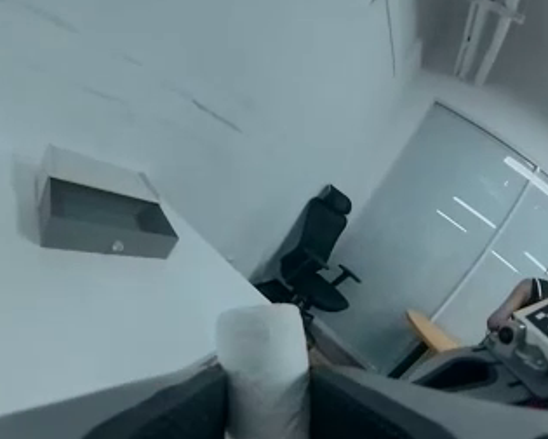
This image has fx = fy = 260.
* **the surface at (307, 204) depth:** 196 centimeters.
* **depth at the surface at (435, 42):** 201 centimeters.
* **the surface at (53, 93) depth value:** 40 centimeters.
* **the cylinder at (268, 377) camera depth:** 9 centimeters.
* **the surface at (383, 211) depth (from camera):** 222 centimeters.
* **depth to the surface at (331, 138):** 156 centimeters.
